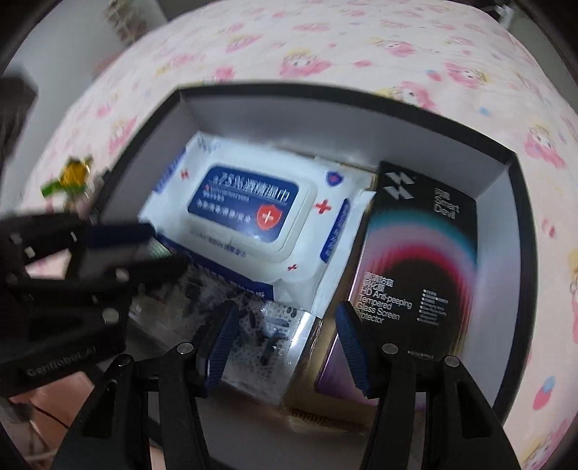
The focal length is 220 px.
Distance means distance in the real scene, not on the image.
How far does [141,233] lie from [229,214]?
0.221ft

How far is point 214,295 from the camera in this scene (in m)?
0.151

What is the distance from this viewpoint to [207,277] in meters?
0.157

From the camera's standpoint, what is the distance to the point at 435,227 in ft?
0.470

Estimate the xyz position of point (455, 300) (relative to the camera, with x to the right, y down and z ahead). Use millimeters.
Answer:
(125, 39, 126)

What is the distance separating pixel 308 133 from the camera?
0.550 ft

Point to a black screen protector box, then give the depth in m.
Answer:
(418, 253), 0.140 m

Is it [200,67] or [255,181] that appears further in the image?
[200,67]

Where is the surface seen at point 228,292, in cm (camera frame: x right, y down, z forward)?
(-4.0, 3.1, 15.1)

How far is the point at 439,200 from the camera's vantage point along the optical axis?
149mm

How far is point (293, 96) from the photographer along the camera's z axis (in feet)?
0.440

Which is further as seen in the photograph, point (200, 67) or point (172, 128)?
point (200, 67)

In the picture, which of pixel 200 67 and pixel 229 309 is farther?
pixel 200 67

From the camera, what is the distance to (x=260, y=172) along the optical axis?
150mm

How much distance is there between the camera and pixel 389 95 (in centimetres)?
21.7

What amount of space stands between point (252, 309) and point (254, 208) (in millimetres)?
67

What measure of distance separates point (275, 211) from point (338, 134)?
84 millimetres

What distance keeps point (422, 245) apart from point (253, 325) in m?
0.132
